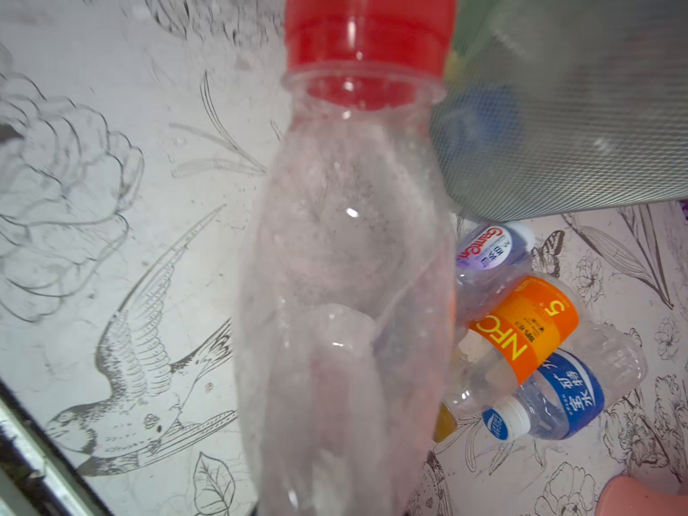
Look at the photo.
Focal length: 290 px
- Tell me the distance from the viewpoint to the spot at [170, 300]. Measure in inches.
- 7.5 in
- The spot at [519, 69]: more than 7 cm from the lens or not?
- Yes
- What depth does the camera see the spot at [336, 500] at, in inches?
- 3.2 in
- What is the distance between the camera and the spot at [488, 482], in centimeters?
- 28.9 cm
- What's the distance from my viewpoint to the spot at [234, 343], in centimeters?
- 20.2 cm
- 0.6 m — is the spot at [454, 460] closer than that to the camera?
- Yes
